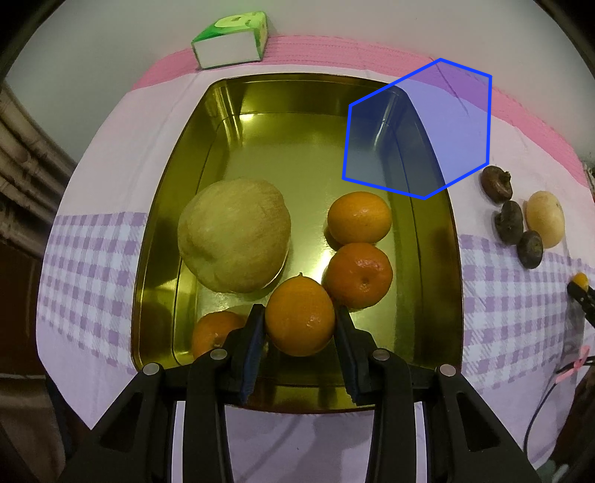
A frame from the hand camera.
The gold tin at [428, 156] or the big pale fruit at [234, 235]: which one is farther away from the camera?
gold tin
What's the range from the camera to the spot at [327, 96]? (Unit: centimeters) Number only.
17.0
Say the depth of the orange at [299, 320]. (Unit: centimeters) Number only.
9.7
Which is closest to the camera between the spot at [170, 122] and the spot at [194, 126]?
spot at [194, 126]
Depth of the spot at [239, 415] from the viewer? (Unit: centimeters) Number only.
11.9
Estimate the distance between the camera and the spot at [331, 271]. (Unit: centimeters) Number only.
12.3
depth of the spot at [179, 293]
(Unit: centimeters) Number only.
14.1
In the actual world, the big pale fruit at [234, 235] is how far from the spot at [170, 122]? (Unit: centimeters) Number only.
20.8
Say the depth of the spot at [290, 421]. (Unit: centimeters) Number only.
11.8
